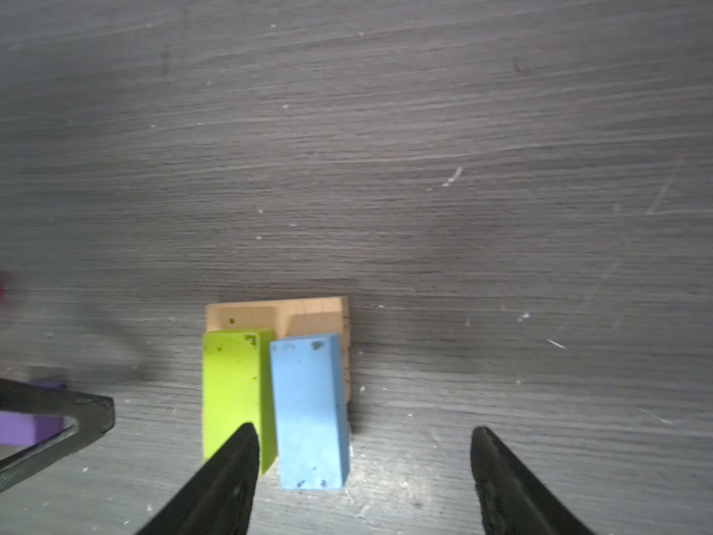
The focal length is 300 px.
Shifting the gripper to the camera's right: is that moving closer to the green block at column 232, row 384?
No

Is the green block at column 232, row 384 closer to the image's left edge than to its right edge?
Yes

